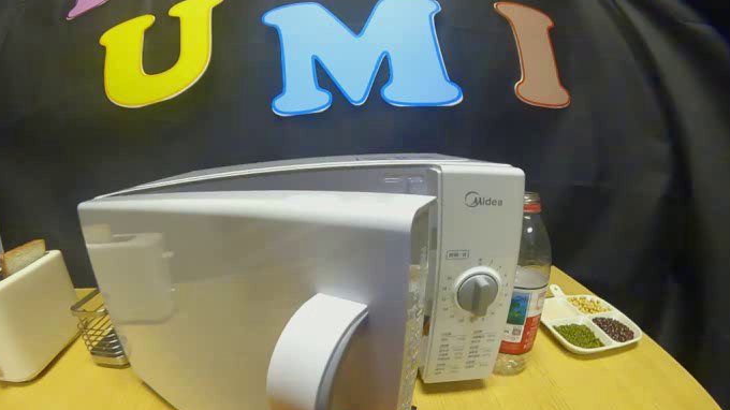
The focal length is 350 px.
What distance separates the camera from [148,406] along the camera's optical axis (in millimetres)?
260

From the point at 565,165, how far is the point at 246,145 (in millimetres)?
624

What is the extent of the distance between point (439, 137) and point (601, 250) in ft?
1.409

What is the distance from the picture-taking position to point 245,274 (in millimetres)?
135

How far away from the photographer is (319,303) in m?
0.111

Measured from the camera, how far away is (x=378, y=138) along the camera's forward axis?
25.11 inches

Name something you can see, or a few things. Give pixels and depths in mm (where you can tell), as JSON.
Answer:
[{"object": "white microwave", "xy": [471, 242], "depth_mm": 262}, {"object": "plastic bottle", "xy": [528, 291], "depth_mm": 308}, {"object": "white toaster", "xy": [15, 328], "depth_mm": 266}, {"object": "small wire basket", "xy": [100, 326]}]

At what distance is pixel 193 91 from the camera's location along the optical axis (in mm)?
630

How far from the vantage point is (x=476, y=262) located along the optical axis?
0.874 ft

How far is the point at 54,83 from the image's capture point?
0.574 metres

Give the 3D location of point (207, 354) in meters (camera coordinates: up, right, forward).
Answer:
(-0.095, -0.090, 0.169)

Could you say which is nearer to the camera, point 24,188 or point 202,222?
point 202,222

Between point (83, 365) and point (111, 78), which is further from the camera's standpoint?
point (111, 78)

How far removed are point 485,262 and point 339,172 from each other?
13.8 centimetres

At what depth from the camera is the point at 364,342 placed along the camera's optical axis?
111mm

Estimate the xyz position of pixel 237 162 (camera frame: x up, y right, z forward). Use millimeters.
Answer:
(105, -243, 661)

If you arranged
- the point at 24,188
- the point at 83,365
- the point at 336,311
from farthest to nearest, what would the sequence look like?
the point at 24,188, the point at 83,365, the point at 336,311

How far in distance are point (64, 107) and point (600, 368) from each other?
114.5 centimetres
